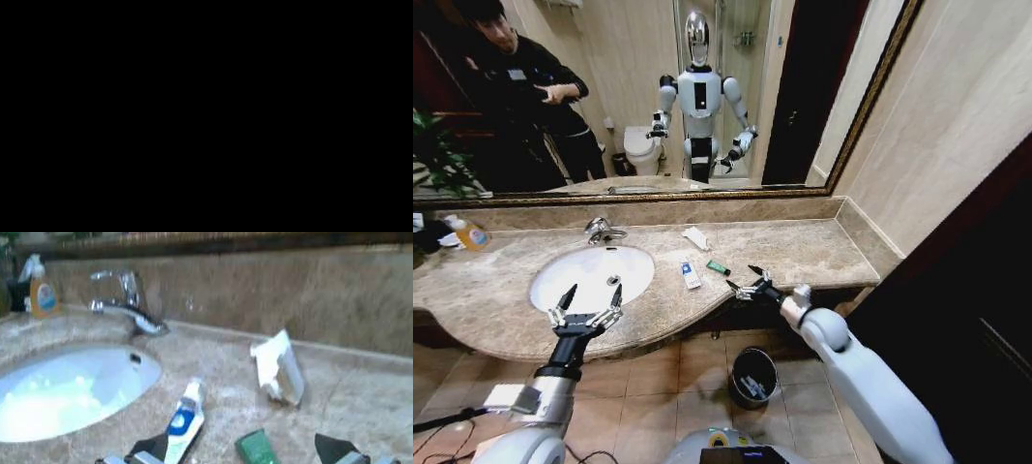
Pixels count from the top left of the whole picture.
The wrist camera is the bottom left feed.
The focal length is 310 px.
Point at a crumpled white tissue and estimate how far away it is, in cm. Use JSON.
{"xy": [279, 367], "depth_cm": 39.1}
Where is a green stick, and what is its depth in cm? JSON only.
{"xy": [259, 452], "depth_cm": 32.0}
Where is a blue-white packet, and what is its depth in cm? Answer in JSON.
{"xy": [181, 426], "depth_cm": 38.6}
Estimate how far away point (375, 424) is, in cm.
35.8
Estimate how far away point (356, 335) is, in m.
0.52
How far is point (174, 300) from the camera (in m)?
0.78
